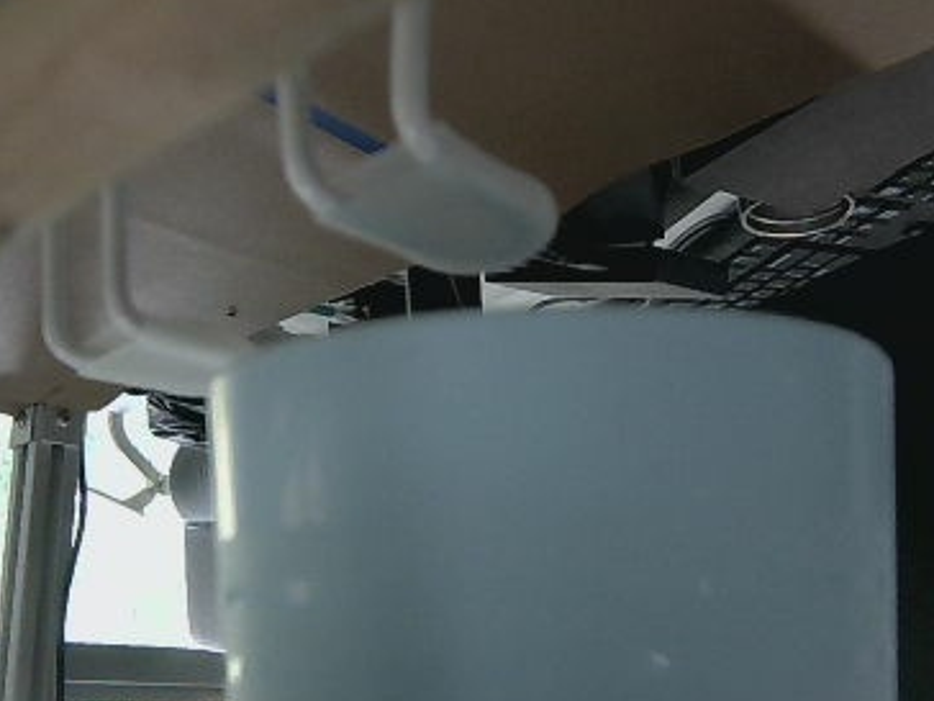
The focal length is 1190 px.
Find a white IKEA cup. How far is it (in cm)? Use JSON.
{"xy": [560, 566], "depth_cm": 10.9}
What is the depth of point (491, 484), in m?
0.110
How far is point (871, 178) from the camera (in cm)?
54.3
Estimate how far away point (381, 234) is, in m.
0.126
